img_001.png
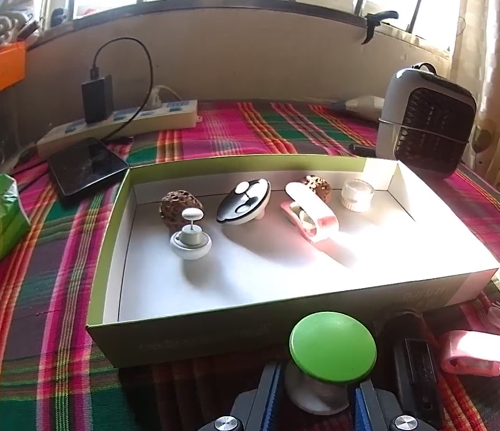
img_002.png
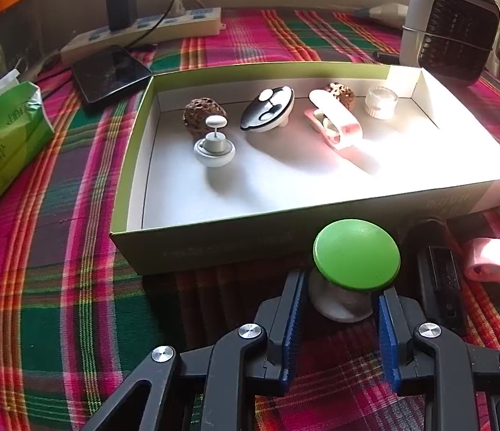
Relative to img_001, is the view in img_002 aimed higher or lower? lower
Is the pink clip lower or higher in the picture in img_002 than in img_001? higher
